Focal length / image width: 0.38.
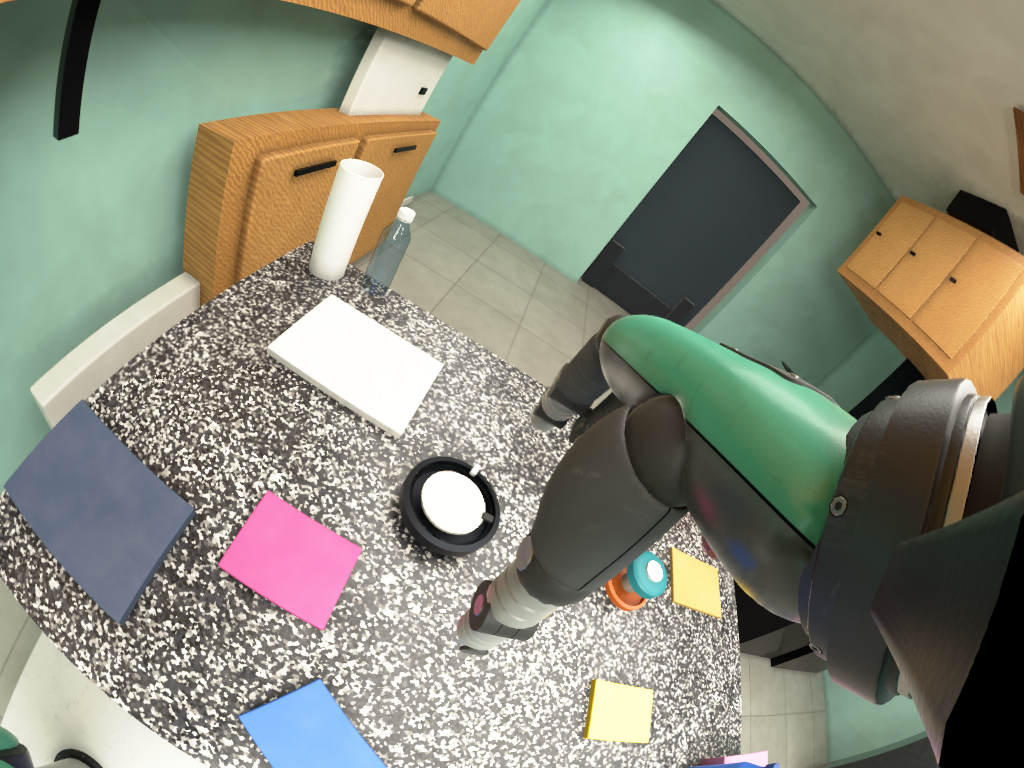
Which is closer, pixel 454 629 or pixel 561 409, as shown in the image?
pixel 561 409

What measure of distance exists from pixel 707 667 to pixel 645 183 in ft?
11.068

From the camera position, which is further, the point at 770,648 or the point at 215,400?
the point at 770,648

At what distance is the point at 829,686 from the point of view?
5.492ft

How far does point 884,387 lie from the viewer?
1.925m

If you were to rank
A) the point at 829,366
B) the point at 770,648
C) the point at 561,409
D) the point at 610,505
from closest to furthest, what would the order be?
the point at 610,505 → the point at 561,409 → the point at 770,648 → the point at 829,366

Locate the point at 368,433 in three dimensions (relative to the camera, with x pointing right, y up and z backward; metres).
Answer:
(-0.200, -0.069, -0.521)

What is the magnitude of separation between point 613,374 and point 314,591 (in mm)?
389

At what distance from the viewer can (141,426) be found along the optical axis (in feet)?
1.067

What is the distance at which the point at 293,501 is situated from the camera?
15.75 inches

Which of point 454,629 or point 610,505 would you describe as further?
point 454,629

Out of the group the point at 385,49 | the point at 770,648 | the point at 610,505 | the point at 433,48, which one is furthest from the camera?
the point at 770,648

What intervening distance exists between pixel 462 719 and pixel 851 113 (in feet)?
13.259

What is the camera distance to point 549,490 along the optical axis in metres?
0.112

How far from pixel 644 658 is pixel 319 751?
482mm

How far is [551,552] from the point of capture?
0.356 ft

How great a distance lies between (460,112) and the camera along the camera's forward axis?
2.593 m

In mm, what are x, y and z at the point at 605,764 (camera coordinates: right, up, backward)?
(125, -509, -340)

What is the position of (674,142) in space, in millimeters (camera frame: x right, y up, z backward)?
(1353, 2011, -2655)

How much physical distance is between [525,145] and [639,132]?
3.210 ft

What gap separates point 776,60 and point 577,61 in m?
1.732

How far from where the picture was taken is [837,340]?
10.612 ft

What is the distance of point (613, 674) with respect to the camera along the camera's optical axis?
45.0 centimetres
